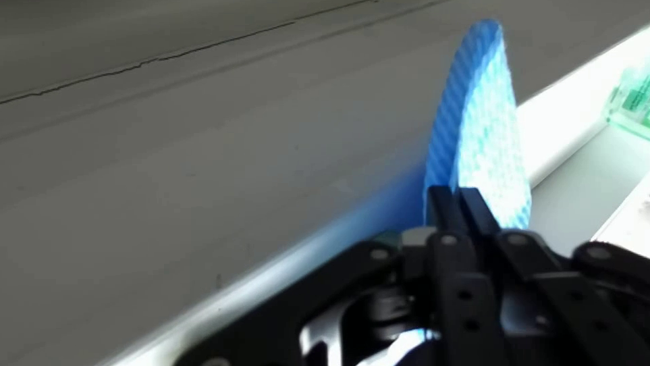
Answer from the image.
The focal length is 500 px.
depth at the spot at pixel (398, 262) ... 12cm
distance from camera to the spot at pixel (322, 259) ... 19cm
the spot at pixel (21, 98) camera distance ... 26cm
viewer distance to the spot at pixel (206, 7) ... 31cm
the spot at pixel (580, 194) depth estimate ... 38cm
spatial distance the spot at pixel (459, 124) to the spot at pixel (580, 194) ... 24cm
